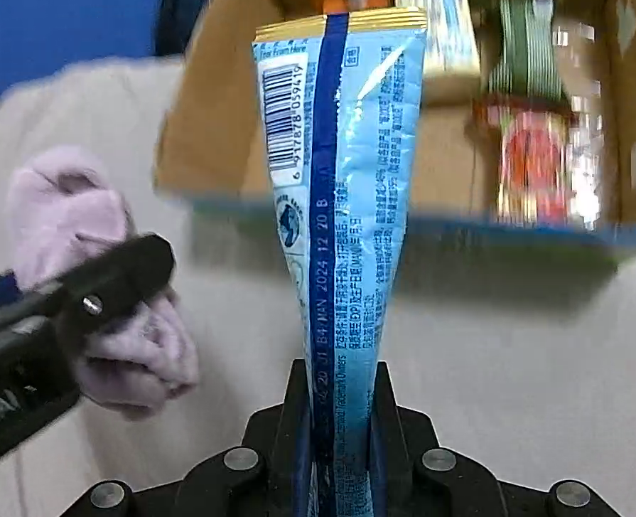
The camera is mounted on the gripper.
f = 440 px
Q1. Compared with the spot at pixel 522,91, is the long light-blue snack packet closer to the camera?
A1. yes

Q2. depth of the spot at pixel 551,249
Measure in millimetres.
A2. 309

Q3. The spot at pixel 578,473 and the spot at pixel 336,315: which is further from the camera?
A3. spot at pixel 578,473

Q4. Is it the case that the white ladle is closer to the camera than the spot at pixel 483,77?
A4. white ladle not visible

